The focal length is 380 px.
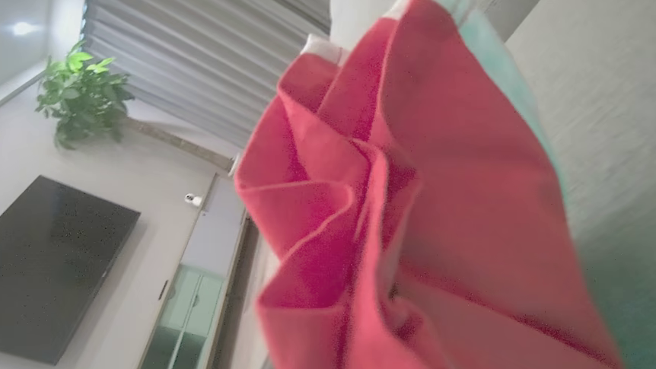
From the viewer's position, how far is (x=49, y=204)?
8.395 feet

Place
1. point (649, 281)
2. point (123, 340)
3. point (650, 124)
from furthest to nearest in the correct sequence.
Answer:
point (123, 340) > point (650, 124) > point (649, 281)

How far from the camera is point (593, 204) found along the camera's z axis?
15.4 cm

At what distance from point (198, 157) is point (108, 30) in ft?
4.58

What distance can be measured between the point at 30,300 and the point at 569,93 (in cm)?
271.9

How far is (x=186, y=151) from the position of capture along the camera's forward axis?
3647mm

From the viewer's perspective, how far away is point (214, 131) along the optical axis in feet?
13.68

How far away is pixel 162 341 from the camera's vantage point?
2.05 meters

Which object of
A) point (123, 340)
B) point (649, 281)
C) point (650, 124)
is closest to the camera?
point (649, 281)

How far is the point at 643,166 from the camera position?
0.14 metres

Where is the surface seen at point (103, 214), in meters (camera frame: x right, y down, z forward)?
(-1.598, 0.219, 2.700)

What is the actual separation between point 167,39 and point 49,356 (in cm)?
282.7

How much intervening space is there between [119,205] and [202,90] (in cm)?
157.5

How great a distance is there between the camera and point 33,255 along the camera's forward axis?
89.63 inches

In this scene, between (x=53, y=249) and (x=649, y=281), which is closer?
(x=649, y=281)

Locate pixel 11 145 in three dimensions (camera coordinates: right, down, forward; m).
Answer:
(-2.333, -0.285, 2.815)

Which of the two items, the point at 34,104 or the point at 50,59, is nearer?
the point at 34,104

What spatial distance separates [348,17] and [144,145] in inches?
116.20

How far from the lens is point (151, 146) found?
3511mm

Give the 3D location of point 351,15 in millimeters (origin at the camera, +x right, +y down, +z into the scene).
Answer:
(64, -458, 1055)

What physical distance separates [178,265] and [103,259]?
1.685 feet

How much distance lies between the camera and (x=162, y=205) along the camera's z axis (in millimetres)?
3107

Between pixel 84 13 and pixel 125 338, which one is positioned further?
pixel 84 13
